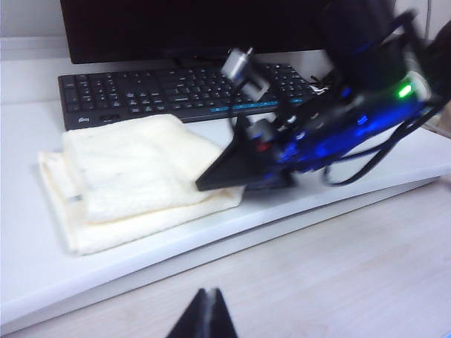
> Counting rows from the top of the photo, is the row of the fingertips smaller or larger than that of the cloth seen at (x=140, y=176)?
larger
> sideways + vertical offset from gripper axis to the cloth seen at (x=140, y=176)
left: 9.1 centimetres, down: 9.0 centimetres
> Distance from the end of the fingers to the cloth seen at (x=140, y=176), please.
24.5 centimetres
